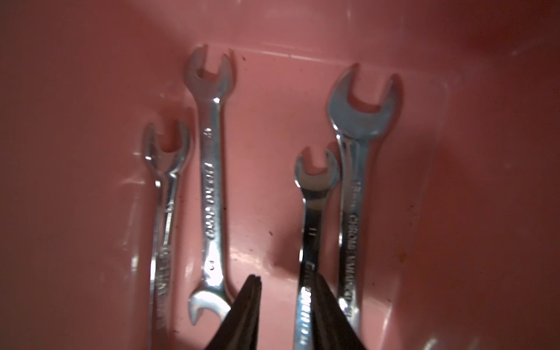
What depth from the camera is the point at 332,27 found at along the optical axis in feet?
0.31

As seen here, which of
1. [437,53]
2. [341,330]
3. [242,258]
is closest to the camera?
[341,330]

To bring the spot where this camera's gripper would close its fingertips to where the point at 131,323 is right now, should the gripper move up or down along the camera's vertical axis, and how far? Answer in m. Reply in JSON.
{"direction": "down", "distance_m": 0.030}

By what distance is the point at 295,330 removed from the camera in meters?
0.12

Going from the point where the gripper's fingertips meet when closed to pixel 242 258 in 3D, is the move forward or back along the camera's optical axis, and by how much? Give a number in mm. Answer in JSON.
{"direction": "forward", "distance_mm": 21}

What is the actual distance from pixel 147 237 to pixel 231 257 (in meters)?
0.05

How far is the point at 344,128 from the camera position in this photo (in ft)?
0.32

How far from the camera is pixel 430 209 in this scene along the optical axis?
9.6 cm

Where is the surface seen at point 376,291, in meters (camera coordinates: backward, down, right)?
(-0.106, 0.059, 0.052)

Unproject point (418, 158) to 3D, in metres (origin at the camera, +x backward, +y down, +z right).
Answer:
(-0.097, -0.007, 0.069)

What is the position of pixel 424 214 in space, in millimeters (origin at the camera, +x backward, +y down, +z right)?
(-98, 18, 72)

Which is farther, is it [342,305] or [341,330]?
[342,305]

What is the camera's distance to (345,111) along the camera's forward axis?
3.84 inches

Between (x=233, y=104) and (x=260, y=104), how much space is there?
1.6 cm

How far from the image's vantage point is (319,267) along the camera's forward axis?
0.11 metres

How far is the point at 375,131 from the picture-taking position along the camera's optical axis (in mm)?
97

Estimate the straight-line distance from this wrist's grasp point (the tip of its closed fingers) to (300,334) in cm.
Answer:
4.1

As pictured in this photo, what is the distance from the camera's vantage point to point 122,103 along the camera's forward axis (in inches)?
3.40

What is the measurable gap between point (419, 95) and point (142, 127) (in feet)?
0.44

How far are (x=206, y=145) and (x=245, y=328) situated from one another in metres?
0.08

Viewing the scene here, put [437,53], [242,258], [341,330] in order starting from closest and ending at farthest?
[341,330], [437,53], [242,258]

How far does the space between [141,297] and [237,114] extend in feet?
0.38

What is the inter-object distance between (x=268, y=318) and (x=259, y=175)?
0.08 meters

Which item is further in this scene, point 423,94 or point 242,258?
point 242,258

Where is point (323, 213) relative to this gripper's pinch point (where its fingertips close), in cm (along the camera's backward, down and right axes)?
(-1.0, -3.1, 2.3)

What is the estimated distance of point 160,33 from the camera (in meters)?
0.09
